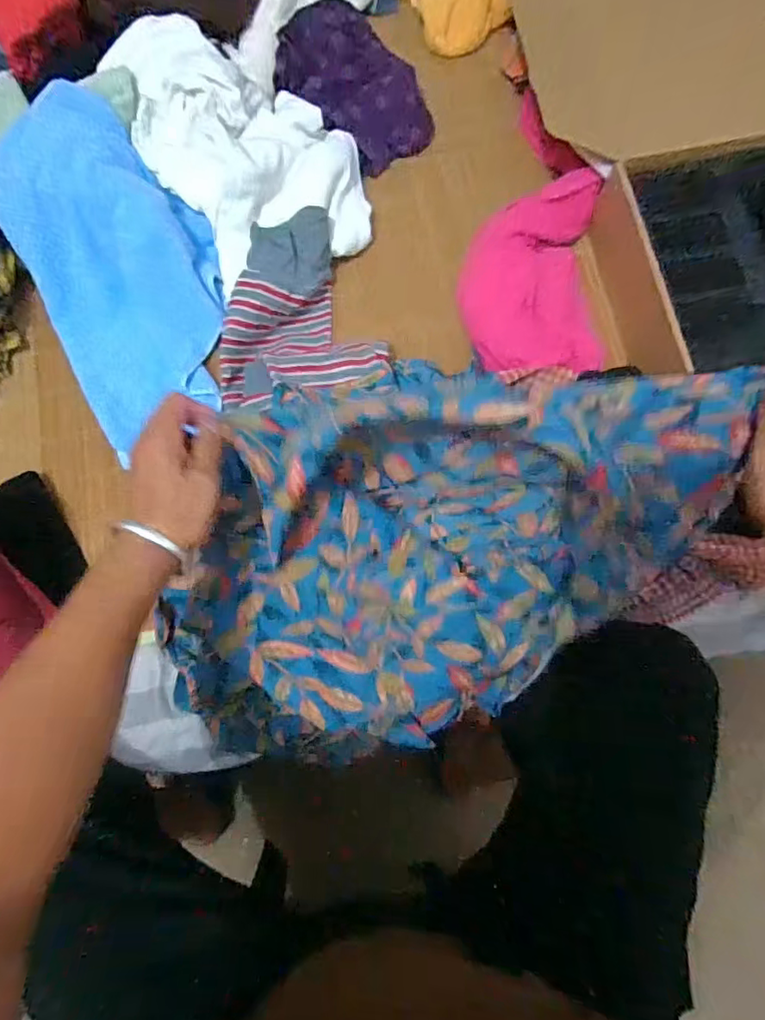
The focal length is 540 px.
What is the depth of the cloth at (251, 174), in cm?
64.1
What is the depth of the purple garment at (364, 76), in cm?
67.0
